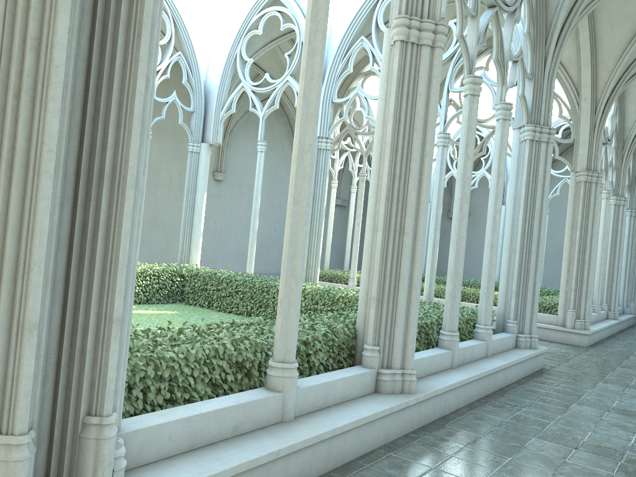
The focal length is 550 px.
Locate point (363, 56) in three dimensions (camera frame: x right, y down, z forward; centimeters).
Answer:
(140, -560, 1692)

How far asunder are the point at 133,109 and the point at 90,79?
0.25m

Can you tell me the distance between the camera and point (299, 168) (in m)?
4.28

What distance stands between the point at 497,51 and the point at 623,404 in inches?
203

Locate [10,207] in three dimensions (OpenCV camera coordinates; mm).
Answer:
(-1312, -131, 2353)

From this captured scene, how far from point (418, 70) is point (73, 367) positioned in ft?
14.0

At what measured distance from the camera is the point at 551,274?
2538cm

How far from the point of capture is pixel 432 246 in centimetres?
1032

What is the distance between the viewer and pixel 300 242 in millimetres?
4283

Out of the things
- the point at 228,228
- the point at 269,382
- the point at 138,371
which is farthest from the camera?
the point at 228,228

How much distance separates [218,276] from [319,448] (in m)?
8.33

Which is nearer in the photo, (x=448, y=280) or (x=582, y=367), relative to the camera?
(x=448, y=280)

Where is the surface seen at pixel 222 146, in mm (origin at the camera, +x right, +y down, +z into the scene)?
(-3544, -3429, 20477)

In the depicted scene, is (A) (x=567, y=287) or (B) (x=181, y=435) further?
(A) (x=567, y=287)

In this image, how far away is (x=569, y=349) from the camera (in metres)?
11.9

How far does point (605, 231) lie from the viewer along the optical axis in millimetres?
15467

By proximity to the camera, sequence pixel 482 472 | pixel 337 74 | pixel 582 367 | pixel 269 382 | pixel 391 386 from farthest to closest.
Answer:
pixel 337 74, pixel 582 367, pixel 391 386, pixel 482 472, pixel 269 382

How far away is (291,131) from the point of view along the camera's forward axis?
77.9 feet

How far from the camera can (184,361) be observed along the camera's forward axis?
3.99 m

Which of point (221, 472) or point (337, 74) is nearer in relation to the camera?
point (221, 472)

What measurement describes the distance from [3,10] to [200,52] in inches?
532

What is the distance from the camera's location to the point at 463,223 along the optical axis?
22.9ft

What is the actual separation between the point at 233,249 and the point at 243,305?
9899mm
